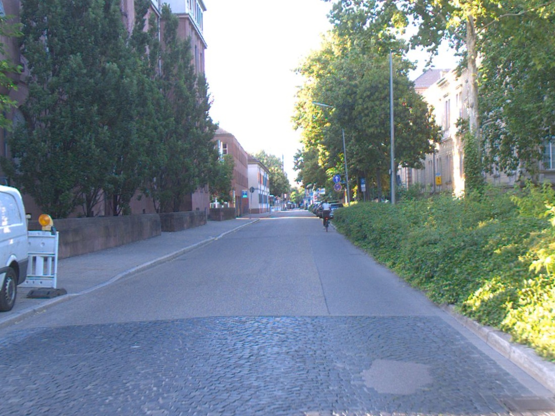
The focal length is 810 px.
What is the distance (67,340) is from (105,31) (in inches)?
715

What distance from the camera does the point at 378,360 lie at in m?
8.54

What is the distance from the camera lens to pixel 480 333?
9.75 m

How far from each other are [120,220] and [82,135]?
10.4 meters

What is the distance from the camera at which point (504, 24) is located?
23953mm

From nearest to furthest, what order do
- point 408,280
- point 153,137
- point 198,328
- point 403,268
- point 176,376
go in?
point 176,376, point 198,328, point 408,280, point 403,268, point 153,137

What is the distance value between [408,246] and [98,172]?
13517 millimetres

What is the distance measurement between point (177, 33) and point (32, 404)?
143 feet

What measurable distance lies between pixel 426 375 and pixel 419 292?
6304 millimetres

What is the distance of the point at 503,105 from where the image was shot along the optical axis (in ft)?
150

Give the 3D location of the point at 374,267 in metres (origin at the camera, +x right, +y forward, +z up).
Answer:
(2.58, 21.62, -1.51)

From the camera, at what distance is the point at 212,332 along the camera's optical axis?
10695 mm

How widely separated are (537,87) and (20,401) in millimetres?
40197

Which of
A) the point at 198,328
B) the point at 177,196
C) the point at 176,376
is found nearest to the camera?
the point at 176,376

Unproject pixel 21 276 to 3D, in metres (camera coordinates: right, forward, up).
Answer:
(-4.07, 13.14, -1.04)

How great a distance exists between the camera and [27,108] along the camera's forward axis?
30.2m

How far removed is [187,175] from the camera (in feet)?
177

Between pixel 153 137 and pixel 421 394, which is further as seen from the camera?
pixel 153 137

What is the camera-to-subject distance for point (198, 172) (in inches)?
2120

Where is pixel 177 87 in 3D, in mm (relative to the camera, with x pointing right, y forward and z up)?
(-5980, 48907, 6888)

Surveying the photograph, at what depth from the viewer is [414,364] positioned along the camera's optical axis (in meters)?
8.34
